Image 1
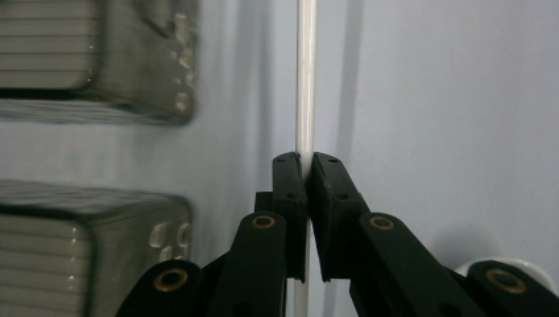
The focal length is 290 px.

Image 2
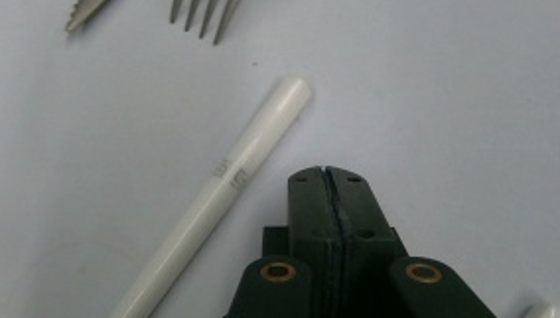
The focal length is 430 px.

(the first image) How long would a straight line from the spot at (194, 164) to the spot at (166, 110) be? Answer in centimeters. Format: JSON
{"estimate_cm": 3.8}

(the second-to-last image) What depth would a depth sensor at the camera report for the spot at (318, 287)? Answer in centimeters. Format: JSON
{"estimate_cm": 15.1}

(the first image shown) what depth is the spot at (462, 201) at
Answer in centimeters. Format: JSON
{"estimate_cm": 14.5}

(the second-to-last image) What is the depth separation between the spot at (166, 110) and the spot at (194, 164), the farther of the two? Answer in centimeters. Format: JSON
{"estimate_cm": 2.8}

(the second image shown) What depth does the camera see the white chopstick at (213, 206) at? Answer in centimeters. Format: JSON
{"estimate_cm": 11.4}

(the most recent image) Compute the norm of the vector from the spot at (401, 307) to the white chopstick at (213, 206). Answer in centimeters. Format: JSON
{"estimate_cm": 6.4}

